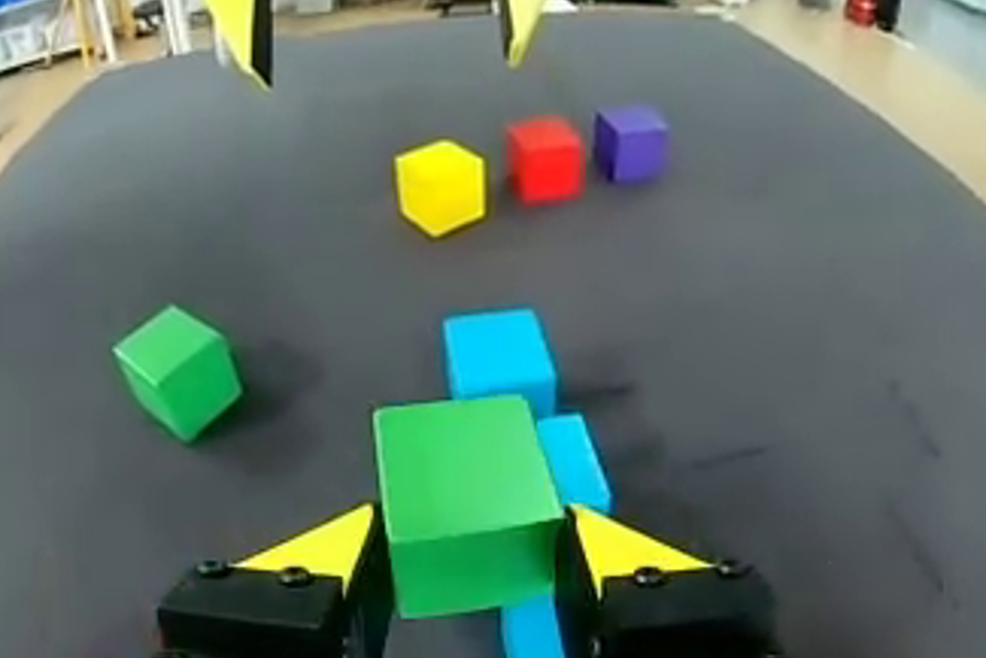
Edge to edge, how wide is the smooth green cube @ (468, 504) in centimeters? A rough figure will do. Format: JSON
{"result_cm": 3}
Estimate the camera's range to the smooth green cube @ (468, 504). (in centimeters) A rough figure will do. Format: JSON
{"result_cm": 9}
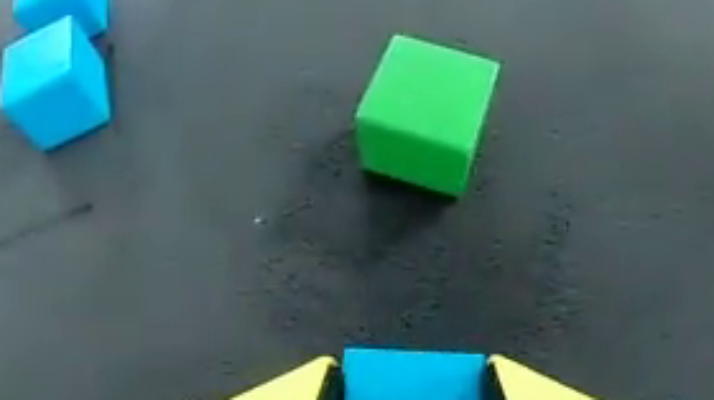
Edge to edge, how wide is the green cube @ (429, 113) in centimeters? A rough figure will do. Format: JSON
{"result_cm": 3}
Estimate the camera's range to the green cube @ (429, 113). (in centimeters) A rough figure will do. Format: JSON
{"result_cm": 14}
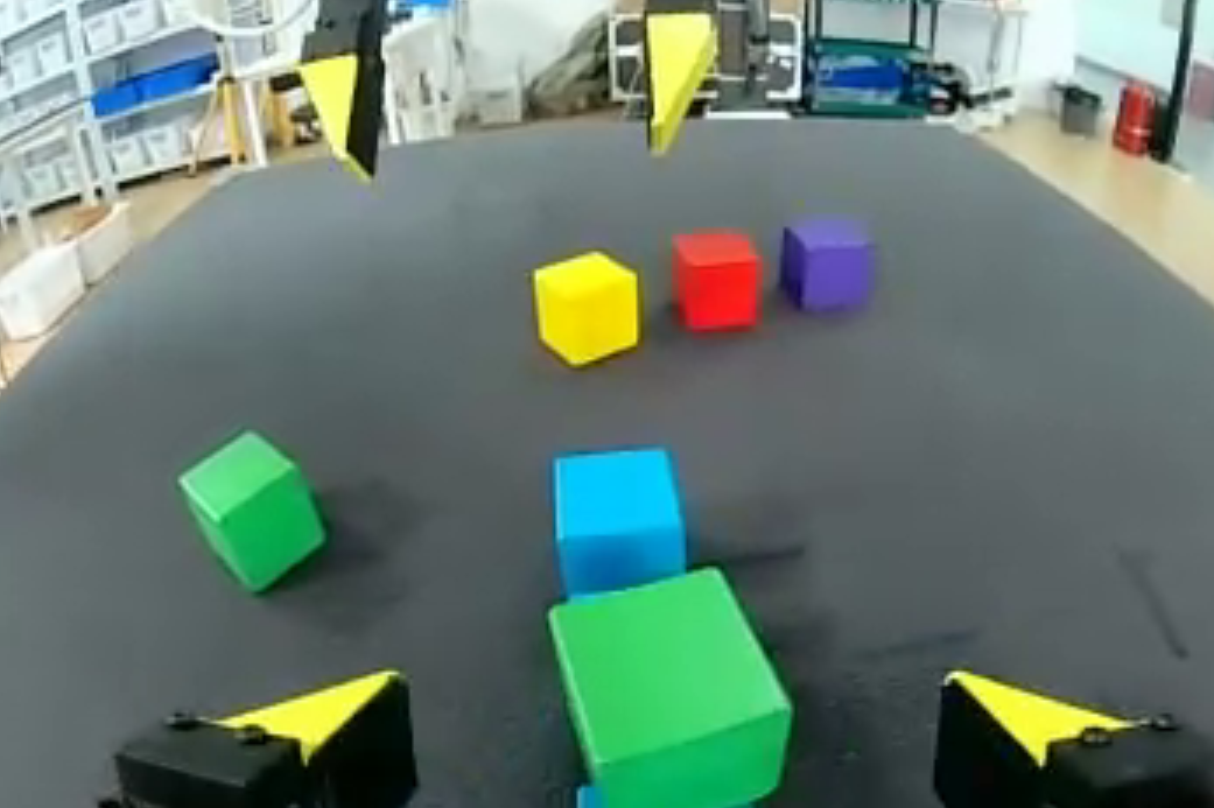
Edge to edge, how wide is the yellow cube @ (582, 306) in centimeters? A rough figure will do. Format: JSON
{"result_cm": 4}
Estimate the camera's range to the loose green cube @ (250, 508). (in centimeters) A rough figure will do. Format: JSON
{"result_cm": 18}
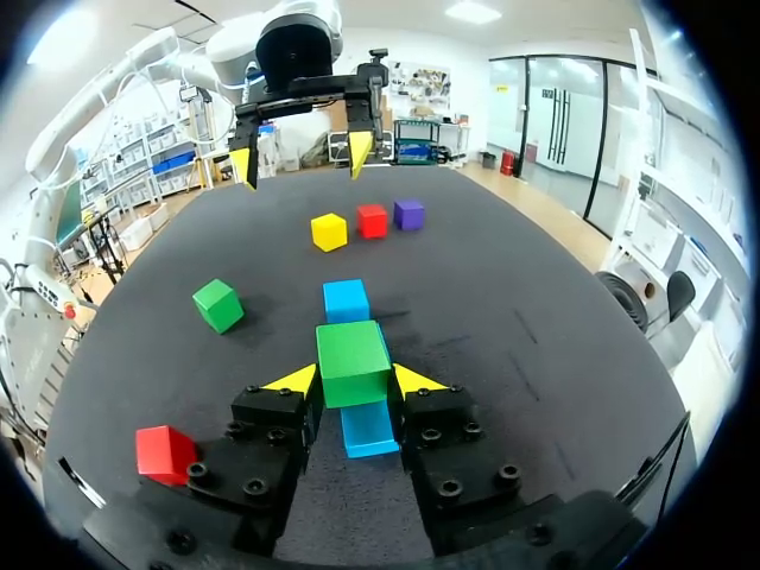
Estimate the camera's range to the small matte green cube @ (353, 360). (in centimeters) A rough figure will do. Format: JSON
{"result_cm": 10}
